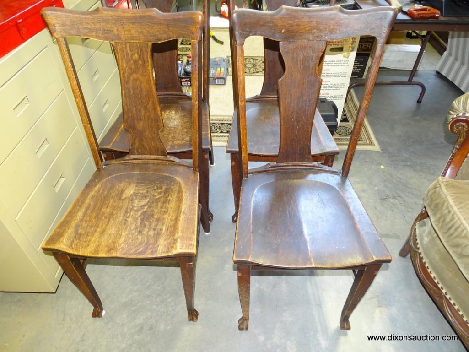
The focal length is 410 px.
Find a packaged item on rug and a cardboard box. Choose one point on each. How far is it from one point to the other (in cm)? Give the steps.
Packaged item on rug: at (218, 71), depth: about 253.0 cm
Cardboard box: at (399, 56), depth: about 259.3 cm
Difference in the image plane: about 113.9 cm
Depth difference = 259.3 - 253.0 = 6.3 cm
Distance = sqrt(difference in the image plane^2 + depth difference^2) = sqrt(113.9^2 + 6.3^2) = 114.1 cm
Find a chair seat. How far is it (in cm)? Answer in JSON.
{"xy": [132, 214], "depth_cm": 124.5}
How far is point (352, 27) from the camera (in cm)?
112.0
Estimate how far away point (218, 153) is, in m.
2.034
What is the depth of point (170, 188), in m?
1.316
